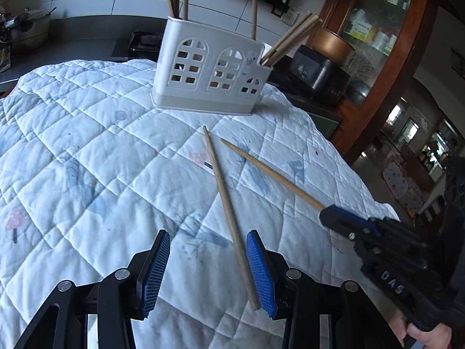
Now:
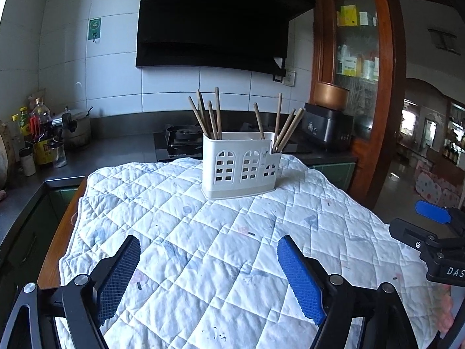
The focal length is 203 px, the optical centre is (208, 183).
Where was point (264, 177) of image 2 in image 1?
[241, 93]
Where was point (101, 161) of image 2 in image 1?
[46, 61]
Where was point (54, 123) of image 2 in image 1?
[7, 25]
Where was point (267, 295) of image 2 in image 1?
[220, 286]
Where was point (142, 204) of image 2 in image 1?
[64, 105]
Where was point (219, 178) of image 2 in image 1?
[176, 78]
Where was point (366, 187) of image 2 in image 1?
[343, 151]
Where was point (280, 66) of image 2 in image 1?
[284, 1]
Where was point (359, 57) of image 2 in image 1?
[374, 27]
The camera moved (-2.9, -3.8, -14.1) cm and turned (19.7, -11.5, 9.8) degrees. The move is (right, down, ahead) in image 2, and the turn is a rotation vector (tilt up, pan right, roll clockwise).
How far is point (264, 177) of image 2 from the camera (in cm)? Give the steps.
Same point in image 1: (241, 93)
Lens distortion: too large to triangulate
Estimated depth ≈ 48.8 cm
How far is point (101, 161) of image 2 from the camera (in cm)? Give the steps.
Same point in image 1: (46, 61)
Lens distortion: too large to triangulate
Estimated depth ≈ 71.7 cm
